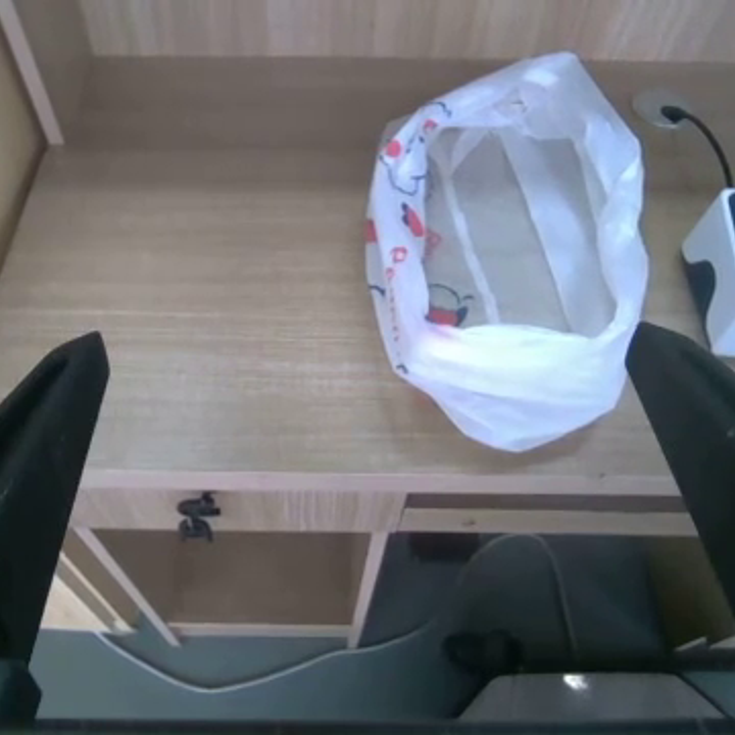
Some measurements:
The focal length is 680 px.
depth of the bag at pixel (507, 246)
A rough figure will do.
53 cm
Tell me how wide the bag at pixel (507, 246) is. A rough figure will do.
19 cm
